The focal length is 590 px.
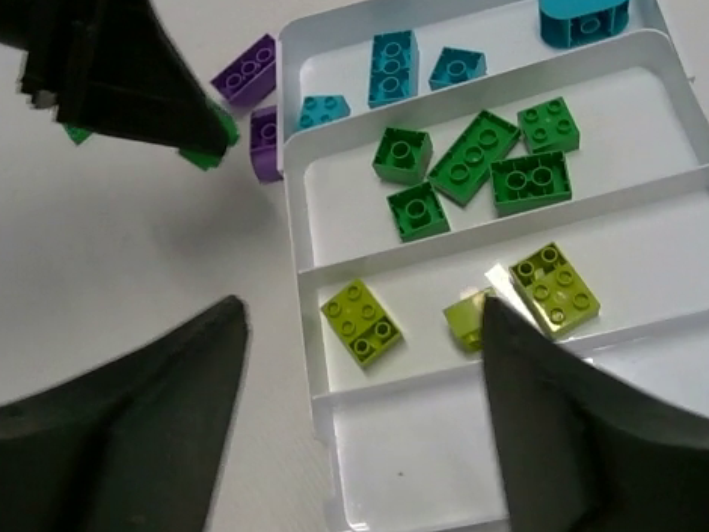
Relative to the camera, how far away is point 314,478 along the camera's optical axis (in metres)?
0.36

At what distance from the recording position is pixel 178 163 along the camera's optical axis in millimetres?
492

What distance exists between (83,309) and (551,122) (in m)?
0.37

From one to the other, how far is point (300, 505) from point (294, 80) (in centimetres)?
31.0

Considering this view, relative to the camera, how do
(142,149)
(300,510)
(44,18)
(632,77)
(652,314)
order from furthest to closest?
(142,149) → (632,77) → (300,510) → (652,314) → (44,18)

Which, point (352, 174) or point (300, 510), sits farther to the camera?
point (352, 174)

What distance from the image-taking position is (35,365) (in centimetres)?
46.2

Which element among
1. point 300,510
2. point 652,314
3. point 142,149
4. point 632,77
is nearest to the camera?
point 652,314

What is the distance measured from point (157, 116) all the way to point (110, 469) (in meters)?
0.26

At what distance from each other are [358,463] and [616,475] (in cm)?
31.0

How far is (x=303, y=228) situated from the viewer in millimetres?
411

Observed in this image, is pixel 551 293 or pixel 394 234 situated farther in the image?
pixel 394 234

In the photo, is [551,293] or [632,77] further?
[632,77]

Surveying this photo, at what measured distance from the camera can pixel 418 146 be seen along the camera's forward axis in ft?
1.33

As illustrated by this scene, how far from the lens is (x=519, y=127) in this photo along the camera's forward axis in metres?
0.39

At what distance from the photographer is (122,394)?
0.291ft

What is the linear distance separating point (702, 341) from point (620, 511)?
0.31m

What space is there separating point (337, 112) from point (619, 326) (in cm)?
24.3

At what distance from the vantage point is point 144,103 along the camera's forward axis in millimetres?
303

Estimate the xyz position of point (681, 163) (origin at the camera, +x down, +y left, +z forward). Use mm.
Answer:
(-65, -206, 357)

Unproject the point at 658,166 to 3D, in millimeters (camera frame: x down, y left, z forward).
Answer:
(-63, -193, 361)

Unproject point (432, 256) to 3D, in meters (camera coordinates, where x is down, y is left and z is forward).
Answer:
(-0.006, -0.051, 0.383)

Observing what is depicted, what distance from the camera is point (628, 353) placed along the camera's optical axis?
12.94 inches
